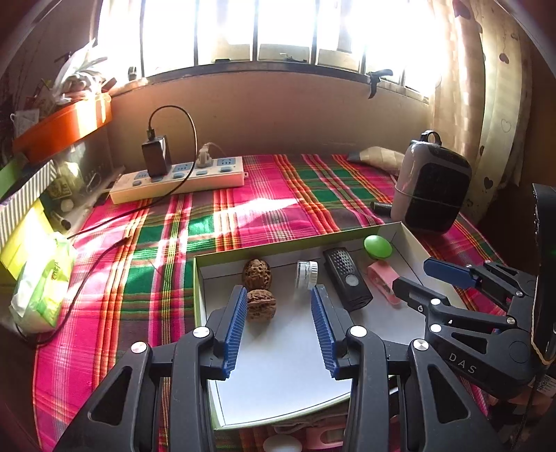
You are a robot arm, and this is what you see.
the point at (254,409) depth from viewpoint (centimetres) ... 11.9
the point at (172,153) depth from viewpoint (centimetres) ... 45.6
distance from the point at (152,78) to the point at (144,195) (centimetres) ... 30.9
